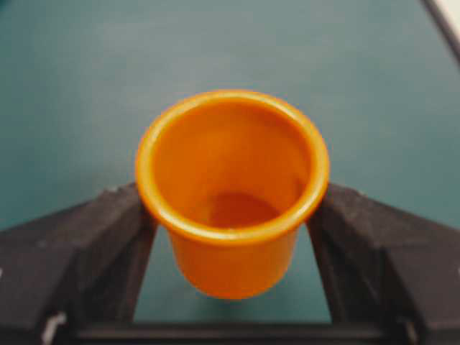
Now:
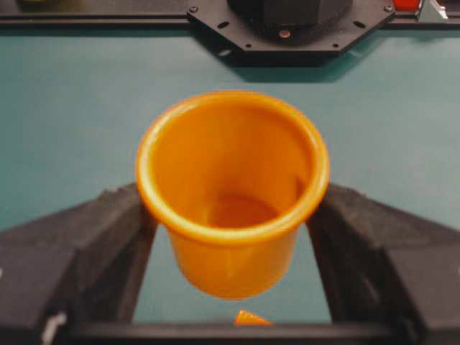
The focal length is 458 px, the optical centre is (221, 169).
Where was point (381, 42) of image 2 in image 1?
out of view
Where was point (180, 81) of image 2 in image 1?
out of view
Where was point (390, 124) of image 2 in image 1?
[72, 74]
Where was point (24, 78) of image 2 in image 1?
out of view
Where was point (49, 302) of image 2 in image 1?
on the gripper
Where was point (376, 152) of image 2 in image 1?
[51, 122]
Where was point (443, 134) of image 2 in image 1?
[142, 71]
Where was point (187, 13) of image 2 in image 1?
out of view
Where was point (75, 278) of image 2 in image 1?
on the gripper
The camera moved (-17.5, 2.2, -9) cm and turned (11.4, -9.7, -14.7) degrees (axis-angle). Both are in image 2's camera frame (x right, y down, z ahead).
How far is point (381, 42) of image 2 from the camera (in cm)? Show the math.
In image 1: out of view, so can't triangulate
Depth by eye ≈ 44.8 cm
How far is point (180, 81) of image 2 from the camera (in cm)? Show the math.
In image 1: out of view, so can't triangulate
Depth by eye ≈ 42.9 cm
